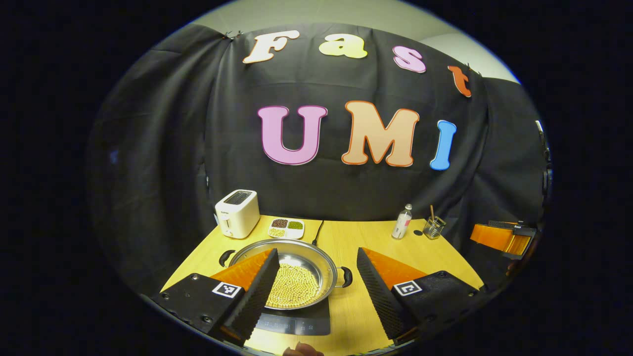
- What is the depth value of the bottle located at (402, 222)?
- 58.9 centimetres
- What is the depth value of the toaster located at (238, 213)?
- 52.7 centimetres
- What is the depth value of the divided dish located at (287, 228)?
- 66.5 centimetres
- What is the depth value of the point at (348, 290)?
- 36.2 centimetres
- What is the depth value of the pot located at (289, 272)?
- 37.9 centimetres
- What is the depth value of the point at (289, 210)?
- 79.5 centimetres
